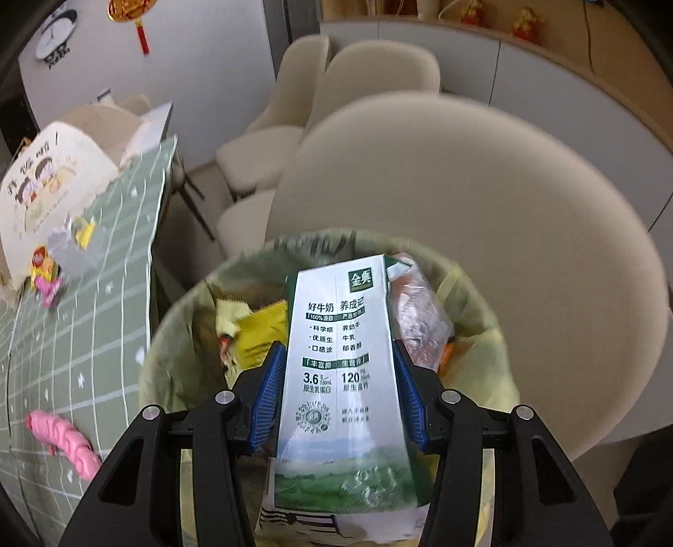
The trash bin near x=176, y=319 and the spot at pixel x=458, y=128: which of them is farther from the lens?
The trash bin near x=176, y=319
Find the depth of the spot at pixel x=372, y=424. Use inches.
3.6 inches
Range to the spot at pixel x=336, y=400? Use inches.
3.9 inches
Which one is closer up, the spot at pixel x=335, y=101 or the spot at pixel x=495, y=138?
The spot at pixel x=495, y=138
Which sits in front relative to the camera, the spot at pixel x=154, y=269 or the spot at pixel x=369, y=436?
The spot at pixel x=369, y=436
What is the true 3D distance from the spot at pixel x=336, y=400 to the trash bin near x=176, y=319? Use inches.
4.8 inches
